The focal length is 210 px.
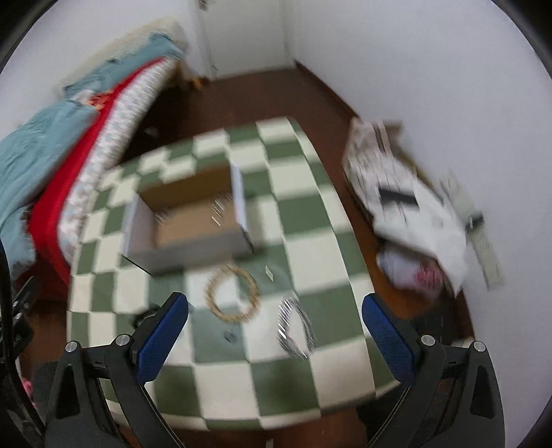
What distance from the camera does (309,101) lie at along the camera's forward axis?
133.0 centimetres

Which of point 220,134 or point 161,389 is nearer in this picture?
point 161,389

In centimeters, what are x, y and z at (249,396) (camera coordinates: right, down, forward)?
(-3.1, 20.3, 20.8)

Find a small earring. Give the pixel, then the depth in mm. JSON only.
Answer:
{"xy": [268, 272], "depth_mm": 288}

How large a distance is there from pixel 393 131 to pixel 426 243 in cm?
47.6

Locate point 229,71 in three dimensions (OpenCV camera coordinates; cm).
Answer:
(-47.1, -170.5, 171.2)

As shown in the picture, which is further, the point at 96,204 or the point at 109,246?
the point at 96,204

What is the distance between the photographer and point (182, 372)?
0.735 ft

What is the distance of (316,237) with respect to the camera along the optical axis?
0.309 metres

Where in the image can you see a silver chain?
(295,325)

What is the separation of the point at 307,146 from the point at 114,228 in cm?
43.5

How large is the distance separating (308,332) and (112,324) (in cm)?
31.4

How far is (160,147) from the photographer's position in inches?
46.72

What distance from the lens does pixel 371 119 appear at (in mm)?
970

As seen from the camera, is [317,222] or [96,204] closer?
[317,222]

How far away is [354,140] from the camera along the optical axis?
0.677 metres

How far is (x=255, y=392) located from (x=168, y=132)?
160.3 centimetres

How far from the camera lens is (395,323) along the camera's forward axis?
75 mm

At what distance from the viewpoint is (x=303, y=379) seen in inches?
8.51
